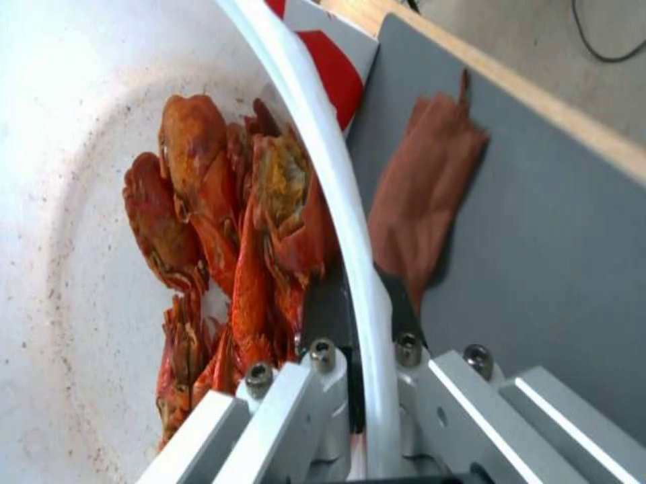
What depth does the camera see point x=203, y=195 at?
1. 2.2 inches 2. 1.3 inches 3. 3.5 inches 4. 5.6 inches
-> 4
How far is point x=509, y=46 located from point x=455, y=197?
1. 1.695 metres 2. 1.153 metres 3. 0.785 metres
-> 2
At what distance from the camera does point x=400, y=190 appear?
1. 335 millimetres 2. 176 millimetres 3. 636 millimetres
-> 1
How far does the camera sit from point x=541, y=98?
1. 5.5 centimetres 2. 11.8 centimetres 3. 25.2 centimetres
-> 3
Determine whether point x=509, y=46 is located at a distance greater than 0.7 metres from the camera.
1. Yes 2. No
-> 1
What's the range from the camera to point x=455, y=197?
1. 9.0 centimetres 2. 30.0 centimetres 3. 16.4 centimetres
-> 2
